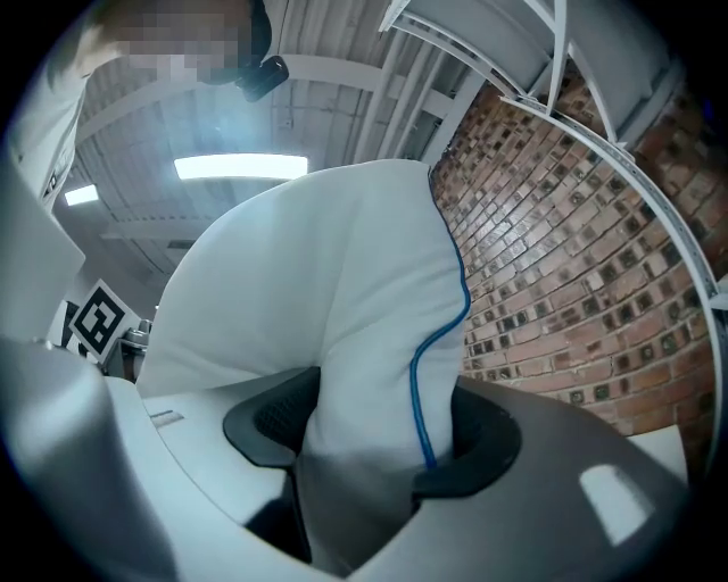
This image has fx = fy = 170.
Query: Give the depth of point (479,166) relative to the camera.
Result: About 0.697 m
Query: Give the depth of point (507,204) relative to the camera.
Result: About 0.566 m
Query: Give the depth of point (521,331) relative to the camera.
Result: About 0.489 m
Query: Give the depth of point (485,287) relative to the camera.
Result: About 0.684 m
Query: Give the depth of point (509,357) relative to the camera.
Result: About 0.517 m
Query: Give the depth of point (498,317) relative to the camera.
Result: About 0.598 m
